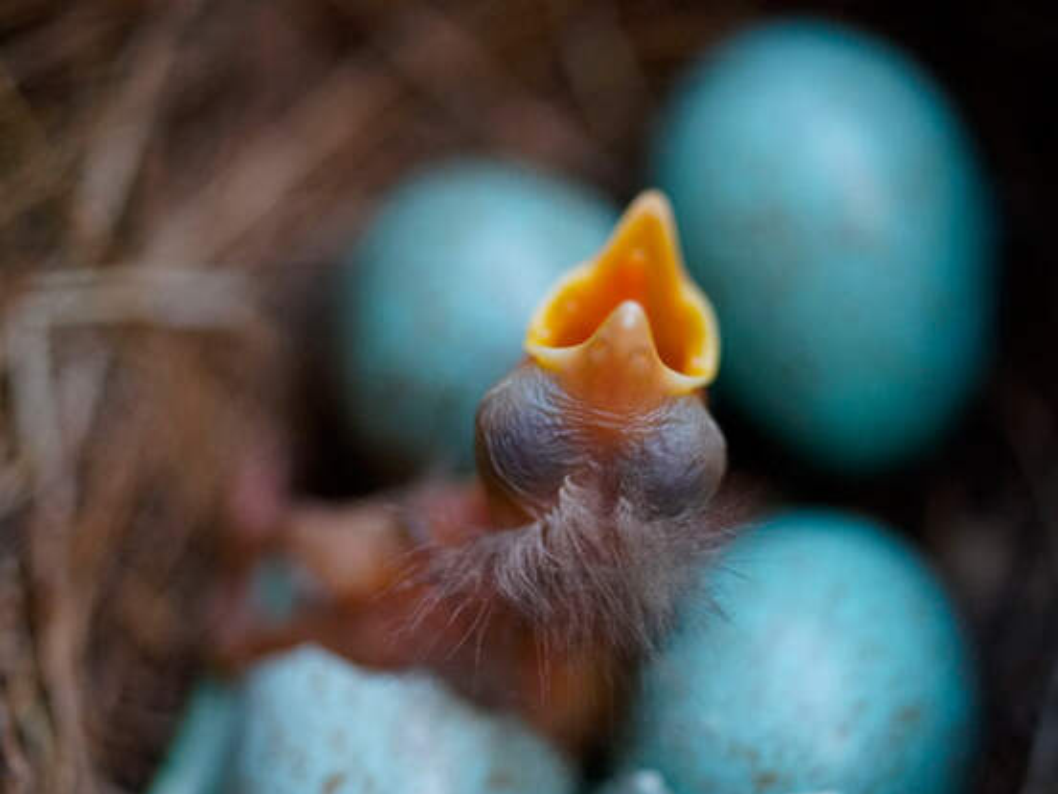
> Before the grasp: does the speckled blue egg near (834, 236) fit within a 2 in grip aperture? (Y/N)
Y
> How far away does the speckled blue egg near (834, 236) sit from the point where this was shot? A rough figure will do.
I'd say 0.11 m.
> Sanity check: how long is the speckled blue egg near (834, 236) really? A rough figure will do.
Estimated 0.03 m.
